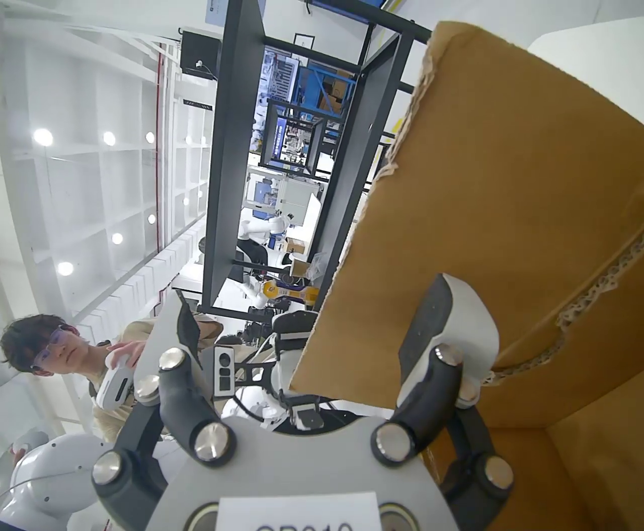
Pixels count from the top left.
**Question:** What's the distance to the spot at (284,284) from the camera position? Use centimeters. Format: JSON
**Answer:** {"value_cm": 77.8}

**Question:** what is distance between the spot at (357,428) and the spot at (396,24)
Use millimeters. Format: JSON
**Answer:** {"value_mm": 654}

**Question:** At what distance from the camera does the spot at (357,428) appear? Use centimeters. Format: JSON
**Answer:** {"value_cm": 6.8}

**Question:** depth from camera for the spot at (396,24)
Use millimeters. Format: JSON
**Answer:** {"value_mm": 439}

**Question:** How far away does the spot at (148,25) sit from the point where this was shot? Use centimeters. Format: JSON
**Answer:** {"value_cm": 259.3}

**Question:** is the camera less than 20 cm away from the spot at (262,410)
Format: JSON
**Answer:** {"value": false}

